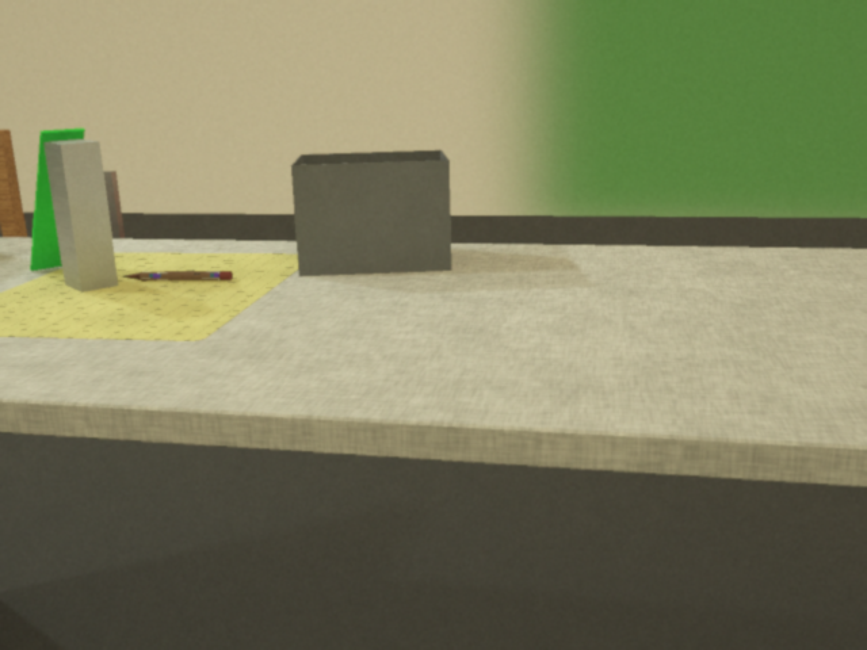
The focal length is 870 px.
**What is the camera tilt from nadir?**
approximately 74°

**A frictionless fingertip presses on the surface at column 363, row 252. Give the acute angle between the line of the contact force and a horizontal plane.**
approximately 0°

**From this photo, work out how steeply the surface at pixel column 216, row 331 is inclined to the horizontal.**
approximately 2°

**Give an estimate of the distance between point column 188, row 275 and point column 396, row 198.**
approximately 26.2cm

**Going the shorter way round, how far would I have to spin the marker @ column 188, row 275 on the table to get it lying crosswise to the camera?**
approximately 5°

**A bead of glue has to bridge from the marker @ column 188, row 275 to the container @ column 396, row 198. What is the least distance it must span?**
approximately 7.7cm

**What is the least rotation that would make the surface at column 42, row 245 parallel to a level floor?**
approximately 57°

